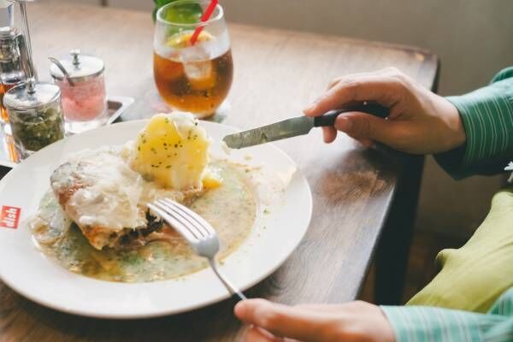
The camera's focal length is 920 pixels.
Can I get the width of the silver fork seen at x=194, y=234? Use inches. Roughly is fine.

1 in.

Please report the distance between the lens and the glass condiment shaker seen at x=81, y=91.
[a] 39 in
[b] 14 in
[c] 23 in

a

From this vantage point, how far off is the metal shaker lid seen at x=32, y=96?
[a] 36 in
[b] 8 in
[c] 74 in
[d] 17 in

a

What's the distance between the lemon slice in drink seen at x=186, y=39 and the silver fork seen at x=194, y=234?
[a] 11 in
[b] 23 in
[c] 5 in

a

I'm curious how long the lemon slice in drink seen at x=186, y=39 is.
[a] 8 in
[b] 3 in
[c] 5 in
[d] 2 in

d

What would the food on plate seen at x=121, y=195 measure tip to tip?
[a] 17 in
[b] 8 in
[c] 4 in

b

